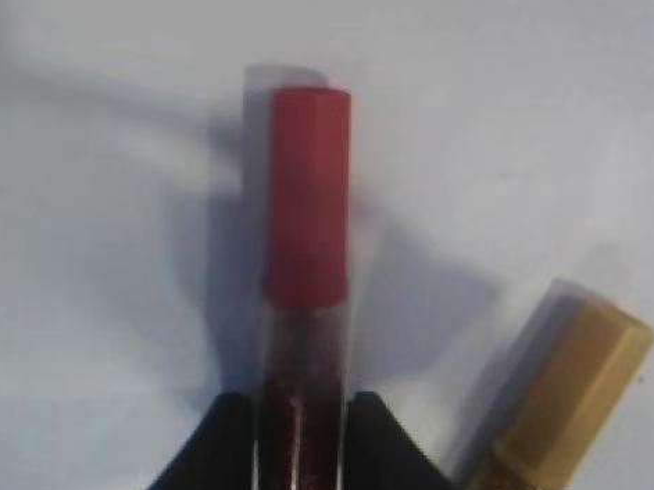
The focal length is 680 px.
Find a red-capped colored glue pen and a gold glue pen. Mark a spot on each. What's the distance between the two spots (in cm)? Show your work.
Red-capped colored glue pen: pixel (304, 288), depth ≈ 10.3 cm
Gold glue pen: pixel (594, 360), depth ≈ 11.2 cm
Gap in the image plane ≈ 4.9 cm
Depth gap = 11.2 − 10.3 = 0.9 cm
Total distance = √(gap in the image plane² + depth gap²) = √(4.9² + 0.9²) = 5.0 cm
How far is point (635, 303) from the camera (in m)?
0.119
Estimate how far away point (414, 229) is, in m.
0.112
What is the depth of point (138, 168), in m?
0.106
